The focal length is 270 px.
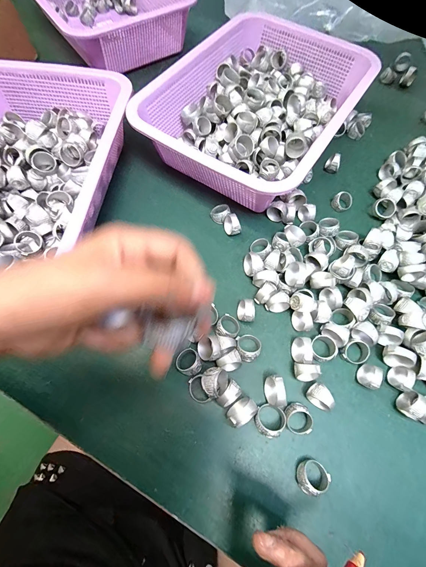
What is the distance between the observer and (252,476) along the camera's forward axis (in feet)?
0.77

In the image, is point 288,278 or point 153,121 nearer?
point 288,278

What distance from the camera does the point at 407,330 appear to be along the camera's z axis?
0.27 meters

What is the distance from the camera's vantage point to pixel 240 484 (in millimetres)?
232

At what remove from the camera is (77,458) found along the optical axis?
0.35 meters

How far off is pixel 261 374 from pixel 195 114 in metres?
0.34

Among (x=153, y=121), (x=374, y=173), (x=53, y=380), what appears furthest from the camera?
(x=374, y=173)

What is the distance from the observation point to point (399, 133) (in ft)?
1.36

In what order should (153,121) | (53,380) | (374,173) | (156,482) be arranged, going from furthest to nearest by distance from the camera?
1. (374,173)
2. (153,121)
3. (53,380)
4. (156,482)

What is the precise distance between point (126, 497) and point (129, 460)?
0.392 feet

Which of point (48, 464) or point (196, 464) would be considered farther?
point (48, 464)

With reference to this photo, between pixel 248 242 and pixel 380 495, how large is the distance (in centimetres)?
27.8

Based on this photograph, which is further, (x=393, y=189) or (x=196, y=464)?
(x=393, y=189)

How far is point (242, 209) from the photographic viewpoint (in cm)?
35.8

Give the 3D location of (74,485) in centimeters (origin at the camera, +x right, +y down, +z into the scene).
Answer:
(-16.5, 24.0, 32.1)

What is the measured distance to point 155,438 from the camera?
251 mm

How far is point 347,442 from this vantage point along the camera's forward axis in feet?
0.81

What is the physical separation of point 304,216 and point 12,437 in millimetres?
1109

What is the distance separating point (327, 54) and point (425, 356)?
42.7 centimetres

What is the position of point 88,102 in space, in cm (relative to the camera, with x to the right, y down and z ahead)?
(-16.5, -24.2, 35.7)

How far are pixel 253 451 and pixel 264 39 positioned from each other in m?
0.56

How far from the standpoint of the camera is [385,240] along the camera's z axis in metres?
0.30

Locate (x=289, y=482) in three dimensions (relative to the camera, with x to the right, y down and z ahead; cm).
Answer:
(6.7, 17.5, 23.4)
